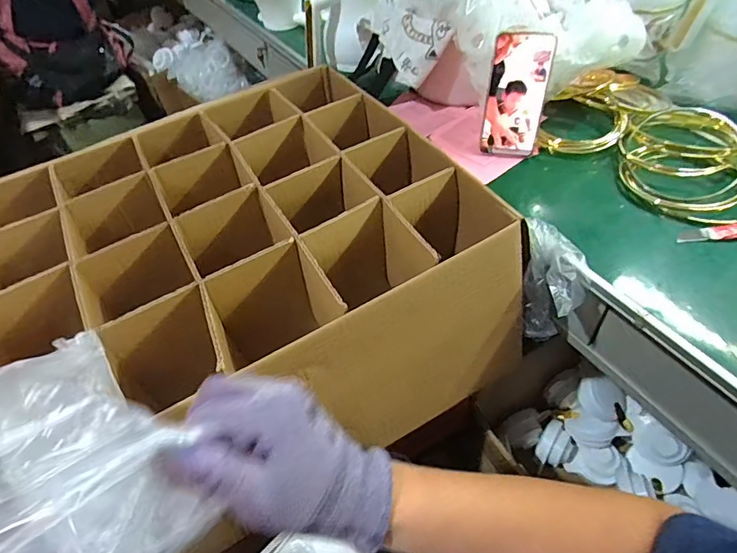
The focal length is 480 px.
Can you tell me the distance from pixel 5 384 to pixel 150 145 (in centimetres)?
49.0

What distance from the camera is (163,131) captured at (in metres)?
0.713

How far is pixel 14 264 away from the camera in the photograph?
620mm

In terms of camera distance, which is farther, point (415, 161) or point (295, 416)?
point (415, 161)

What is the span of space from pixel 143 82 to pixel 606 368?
1.688m

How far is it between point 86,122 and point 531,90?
1.414 metres

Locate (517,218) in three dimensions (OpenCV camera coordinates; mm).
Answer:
(164, -65, 536)

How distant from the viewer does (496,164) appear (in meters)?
0.700

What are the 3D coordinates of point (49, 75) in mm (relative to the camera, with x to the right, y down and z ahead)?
(-960, -605, 1412)

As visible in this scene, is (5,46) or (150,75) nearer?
(5,46)

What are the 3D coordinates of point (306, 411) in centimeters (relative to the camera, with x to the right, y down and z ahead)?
(-3.6, 7.6, 27.4)

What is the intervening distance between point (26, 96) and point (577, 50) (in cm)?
155.8

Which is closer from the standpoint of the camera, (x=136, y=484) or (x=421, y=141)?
(x=136, y=484)

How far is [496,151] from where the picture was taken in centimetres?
70.7

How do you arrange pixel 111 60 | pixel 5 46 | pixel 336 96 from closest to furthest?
pixel 336 96, pixel 5 46, pixel 111 60

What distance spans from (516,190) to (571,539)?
58.8 cm

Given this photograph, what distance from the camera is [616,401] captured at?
87.4 centimetres

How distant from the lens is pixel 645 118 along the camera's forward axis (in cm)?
72.3

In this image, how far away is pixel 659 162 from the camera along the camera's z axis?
680 mm

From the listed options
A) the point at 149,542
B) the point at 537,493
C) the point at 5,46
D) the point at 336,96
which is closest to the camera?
the point at 149,542

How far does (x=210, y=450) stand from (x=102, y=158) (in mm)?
615

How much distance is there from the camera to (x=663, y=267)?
68.8 centimetres

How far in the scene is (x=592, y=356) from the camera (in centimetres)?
67.0
